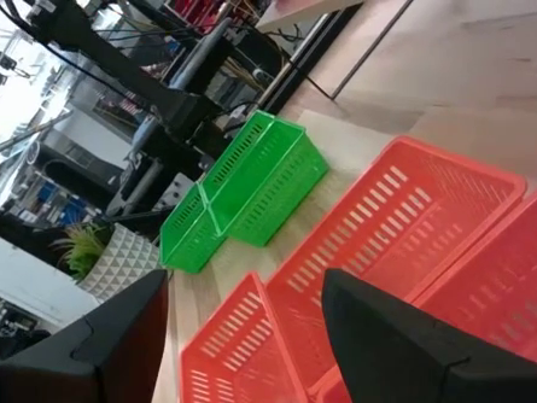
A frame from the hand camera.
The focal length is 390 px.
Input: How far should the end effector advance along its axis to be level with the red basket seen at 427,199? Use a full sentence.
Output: Along the tool axis, the red basket seen at 427,199 sits beyond the tool tip by 7.4 inches.
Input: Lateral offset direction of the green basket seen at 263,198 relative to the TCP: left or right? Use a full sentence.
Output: With the gripper as reference, the green basket seen at 263,198 sits to the right.
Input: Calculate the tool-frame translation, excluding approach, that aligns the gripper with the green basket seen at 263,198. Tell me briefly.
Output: Shift 2.0 inches right and 3.3 inches down.
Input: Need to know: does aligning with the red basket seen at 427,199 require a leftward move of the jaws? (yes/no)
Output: no
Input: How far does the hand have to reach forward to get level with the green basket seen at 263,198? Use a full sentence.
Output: The fingertips would draw level with the green basket seen at 263,198 after a forward move of 13.7 inches.
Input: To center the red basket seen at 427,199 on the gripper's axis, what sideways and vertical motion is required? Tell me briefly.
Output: You'd move 6.0 inches right and 1.3 inches down.
